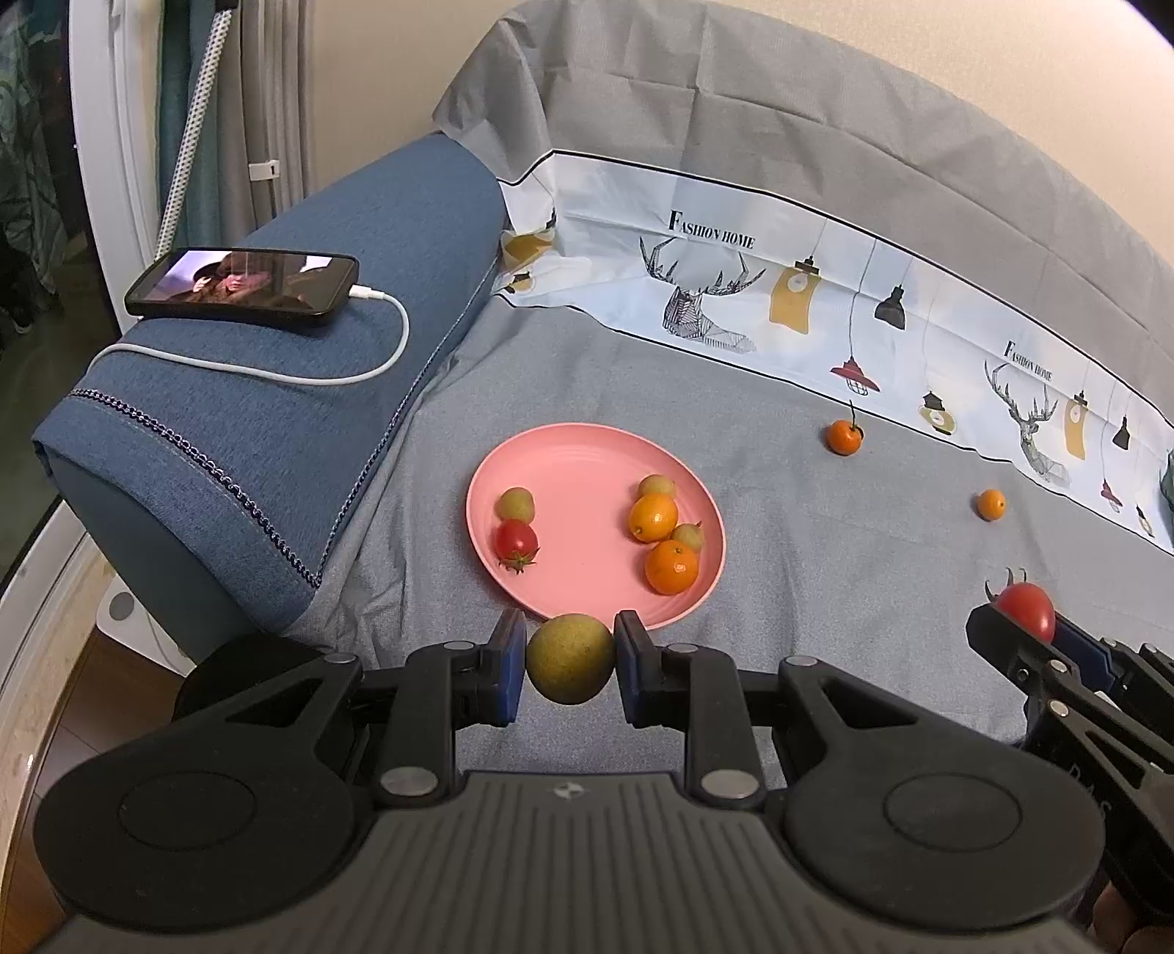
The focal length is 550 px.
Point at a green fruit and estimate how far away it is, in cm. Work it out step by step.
Location: (571, 658)
Opposite edges: (570, 613), (570, 705)
Span in pixels = 705 - 613 = 92 px
Physical span ≈ 2.3 cm
Depth = focal length * physical span / span in pixels = 550 * 2.3 / 92 = 13.8 cm
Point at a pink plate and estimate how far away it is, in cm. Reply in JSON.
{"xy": [587, 448], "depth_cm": 47.0}
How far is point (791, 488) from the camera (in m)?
0.503
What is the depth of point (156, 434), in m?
0.216
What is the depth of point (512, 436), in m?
0.475
